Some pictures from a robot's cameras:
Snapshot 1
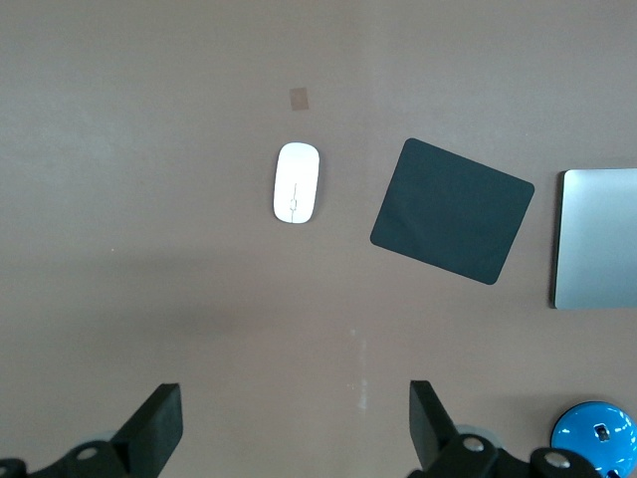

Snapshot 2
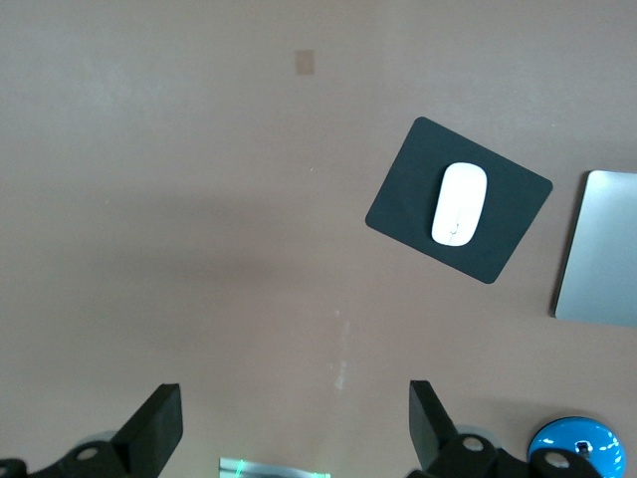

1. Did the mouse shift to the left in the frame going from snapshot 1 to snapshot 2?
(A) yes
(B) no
B
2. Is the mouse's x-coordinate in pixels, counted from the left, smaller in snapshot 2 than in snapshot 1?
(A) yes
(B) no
B
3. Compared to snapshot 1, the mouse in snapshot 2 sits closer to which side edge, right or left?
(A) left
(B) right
B
